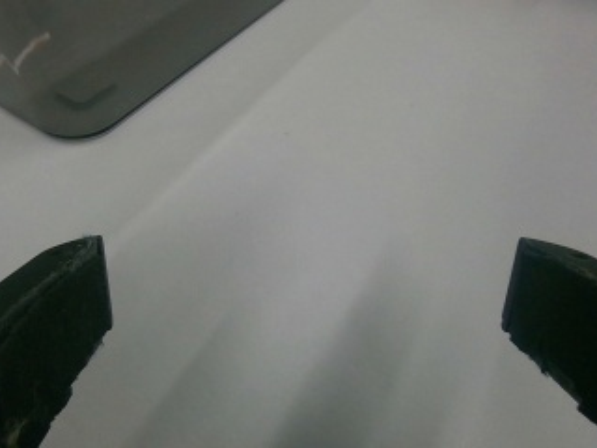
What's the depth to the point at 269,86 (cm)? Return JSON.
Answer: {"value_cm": 21.2}
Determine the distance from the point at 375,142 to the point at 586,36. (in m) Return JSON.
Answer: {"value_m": 0.203}
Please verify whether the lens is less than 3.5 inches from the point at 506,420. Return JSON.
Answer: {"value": false}
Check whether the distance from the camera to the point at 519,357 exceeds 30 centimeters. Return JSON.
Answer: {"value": false}
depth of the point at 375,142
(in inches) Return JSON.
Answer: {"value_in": 7.9}
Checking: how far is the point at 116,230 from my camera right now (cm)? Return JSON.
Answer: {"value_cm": 15.2}
